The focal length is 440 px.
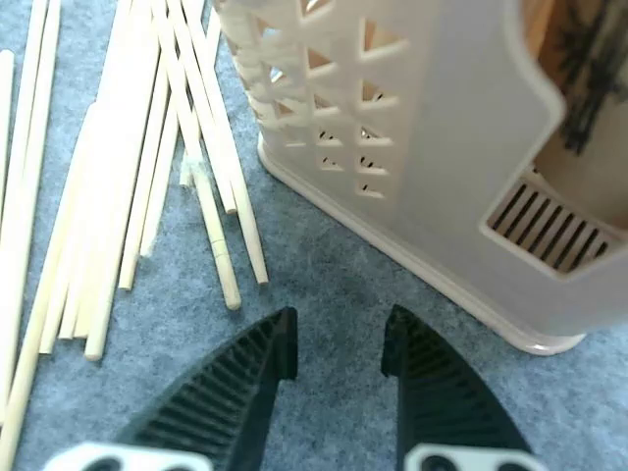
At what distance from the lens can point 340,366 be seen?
0.512ft

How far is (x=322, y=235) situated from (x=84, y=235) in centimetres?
9.2

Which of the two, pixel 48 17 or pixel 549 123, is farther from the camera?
pixel 48 17

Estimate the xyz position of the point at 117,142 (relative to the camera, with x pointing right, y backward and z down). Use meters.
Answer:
(-0.089, -0.188, -0.040)

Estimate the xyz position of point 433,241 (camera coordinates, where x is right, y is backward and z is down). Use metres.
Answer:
(0.035, -0.143, 0.002)

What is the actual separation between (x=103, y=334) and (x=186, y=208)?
56 mm

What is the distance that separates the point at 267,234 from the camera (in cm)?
17.5

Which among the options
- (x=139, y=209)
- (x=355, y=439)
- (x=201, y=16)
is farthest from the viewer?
(x=201, y=16)

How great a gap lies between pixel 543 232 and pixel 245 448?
0.105m

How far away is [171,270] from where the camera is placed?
0.559ft

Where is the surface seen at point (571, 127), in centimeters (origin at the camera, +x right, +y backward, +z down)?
(4.4, -8.0, -2.0)

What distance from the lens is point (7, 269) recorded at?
168mm

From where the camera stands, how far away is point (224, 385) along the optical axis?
0.095 m

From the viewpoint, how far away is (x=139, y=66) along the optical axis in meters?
0.203

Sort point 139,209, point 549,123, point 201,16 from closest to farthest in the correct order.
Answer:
1. point 549,123
2. point 139,209
3. point 201,16

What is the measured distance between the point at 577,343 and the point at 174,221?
0.516ft

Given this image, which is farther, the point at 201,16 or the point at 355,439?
the point at 201,16

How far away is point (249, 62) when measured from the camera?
125 mm

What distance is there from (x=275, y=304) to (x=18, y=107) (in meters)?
0.149

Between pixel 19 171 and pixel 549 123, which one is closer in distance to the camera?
pixel 549 123

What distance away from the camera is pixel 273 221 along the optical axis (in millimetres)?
177

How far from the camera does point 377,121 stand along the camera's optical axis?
105 millimetres

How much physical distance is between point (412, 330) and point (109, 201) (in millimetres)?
131
